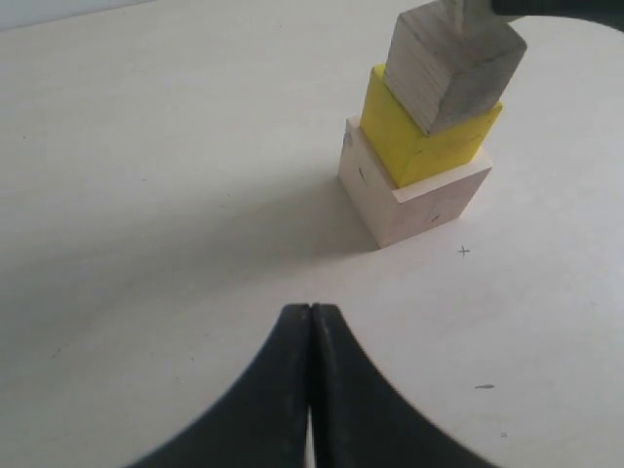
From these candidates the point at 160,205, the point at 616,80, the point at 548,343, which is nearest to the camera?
the point at 548,343

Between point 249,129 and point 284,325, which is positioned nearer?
point 284,325

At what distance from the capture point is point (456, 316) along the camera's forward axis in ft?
1.214

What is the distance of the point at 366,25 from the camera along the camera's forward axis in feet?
1.727

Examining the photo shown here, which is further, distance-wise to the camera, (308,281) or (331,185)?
(331,185)

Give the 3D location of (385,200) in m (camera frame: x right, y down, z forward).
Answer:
(0.055, -0.009, 0.345)

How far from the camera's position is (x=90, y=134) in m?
0.443

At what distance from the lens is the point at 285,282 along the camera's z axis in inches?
14.90

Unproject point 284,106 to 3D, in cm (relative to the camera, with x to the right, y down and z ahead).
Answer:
(-2.5, -10.3, 46.7)

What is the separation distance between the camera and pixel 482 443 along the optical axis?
32.8 centimetres

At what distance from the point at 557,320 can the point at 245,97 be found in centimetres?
33.4

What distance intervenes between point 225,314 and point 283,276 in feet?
0.173

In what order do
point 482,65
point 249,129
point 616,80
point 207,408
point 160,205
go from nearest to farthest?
point 482,65 → point 207,408 → point 160,205 → point 249,129 → point 616,80

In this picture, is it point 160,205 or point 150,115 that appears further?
point 150,115

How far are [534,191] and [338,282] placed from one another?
7.77 inches

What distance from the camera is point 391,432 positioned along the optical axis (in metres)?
0.067

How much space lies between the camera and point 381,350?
13.99 inches

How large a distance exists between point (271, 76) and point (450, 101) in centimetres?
26.6

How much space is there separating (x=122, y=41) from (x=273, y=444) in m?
0.522

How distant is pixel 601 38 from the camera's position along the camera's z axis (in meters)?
0.528

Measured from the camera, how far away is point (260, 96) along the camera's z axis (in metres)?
0.473

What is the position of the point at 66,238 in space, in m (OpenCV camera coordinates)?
(-0.196, 0.021, 0.391)

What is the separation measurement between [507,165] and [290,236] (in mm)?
212
